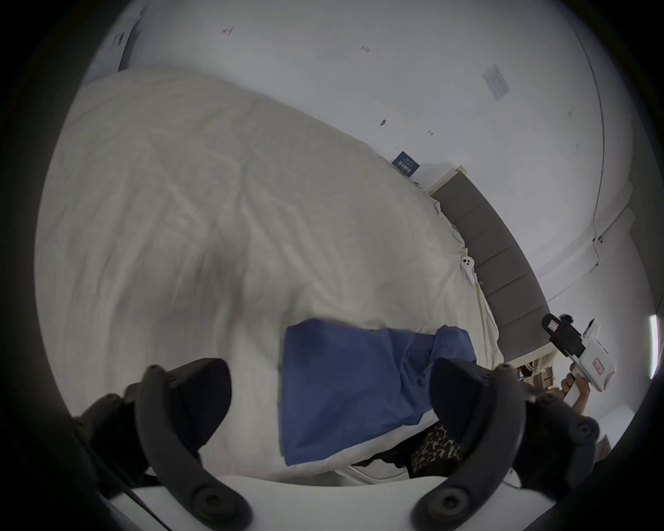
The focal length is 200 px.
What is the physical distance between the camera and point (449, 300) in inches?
20.70

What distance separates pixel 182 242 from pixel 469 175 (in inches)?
66.26

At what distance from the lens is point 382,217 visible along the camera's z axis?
51.0cm

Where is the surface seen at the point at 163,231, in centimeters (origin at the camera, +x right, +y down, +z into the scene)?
(-19.5, -4.0, 16.9)

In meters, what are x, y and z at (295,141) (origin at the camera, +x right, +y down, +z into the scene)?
(-0.105, -0.350, 0.471)

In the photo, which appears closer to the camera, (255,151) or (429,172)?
(255,151)

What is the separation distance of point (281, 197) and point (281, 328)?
21.7 centimetres

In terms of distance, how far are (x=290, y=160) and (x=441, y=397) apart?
467mm

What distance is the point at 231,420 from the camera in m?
0.130

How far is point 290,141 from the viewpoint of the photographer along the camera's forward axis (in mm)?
455

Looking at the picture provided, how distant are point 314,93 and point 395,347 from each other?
1.094m

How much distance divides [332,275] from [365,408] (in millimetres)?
196

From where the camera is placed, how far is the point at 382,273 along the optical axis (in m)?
0.378

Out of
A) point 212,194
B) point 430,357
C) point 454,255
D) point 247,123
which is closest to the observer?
point 212,194

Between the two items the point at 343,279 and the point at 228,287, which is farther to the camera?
the point at 343,279

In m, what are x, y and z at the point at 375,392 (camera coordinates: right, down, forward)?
(0.057, 0.169, 0.223)

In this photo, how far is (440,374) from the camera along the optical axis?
0.078 m

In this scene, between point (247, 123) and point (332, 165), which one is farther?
point (332, 165)

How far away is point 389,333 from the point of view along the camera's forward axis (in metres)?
0.288

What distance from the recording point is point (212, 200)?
0.753 feet

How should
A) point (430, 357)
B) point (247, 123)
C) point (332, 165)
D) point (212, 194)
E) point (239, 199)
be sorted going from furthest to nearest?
point (332, 165) → point (247, 123) → point (430, 357) → point (239, 199) → point (212, 194)

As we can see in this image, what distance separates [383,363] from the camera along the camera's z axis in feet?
0.825

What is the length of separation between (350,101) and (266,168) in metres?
0.821
